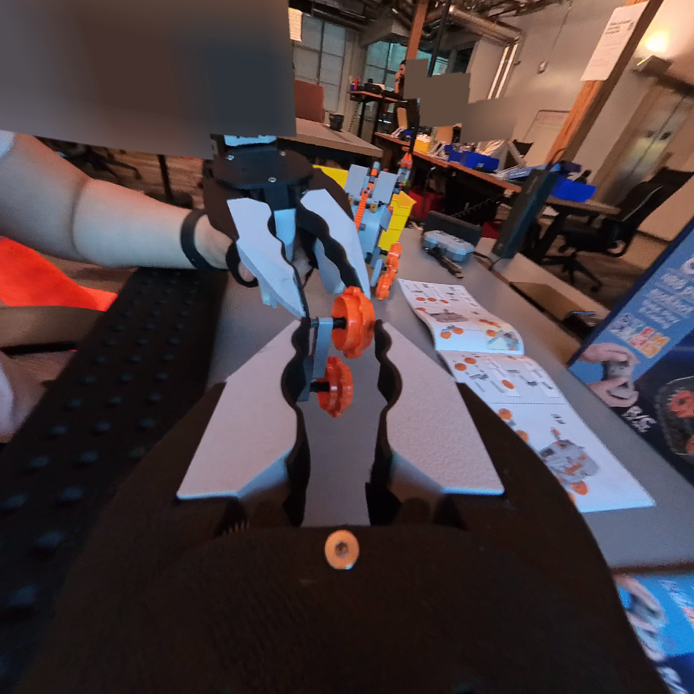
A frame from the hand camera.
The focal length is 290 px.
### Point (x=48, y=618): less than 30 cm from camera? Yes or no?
Yes

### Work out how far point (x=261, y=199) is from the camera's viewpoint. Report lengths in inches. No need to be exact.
It's about 8 in away.

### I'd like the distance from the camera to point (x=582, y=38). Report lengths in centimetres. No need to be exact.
Maybe 448 cm.

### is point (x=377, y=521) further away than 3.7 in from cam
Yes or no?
Yes

